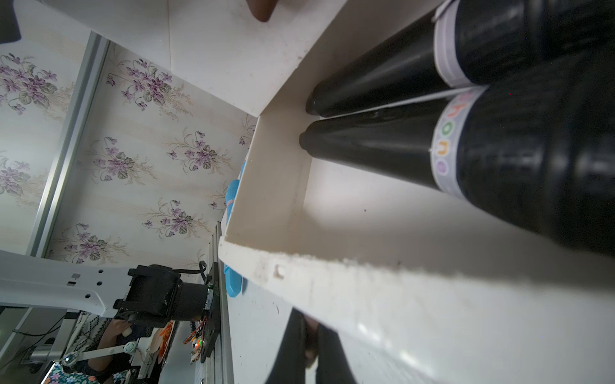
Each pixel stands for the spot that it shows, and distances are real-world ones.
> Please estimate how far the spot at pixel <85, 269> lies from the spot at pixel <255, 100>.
15.1 in
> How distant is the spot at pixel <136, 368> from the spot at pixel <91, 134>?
42.8 in
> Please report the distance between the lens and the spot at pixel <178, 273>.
16.4 in
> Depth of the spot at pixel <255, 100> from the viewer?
6.7 in
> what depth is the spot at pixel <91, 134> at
21.4 in
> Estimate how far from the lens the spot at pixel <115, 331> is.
36.6 in
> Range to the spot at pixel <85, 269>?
13.0 in
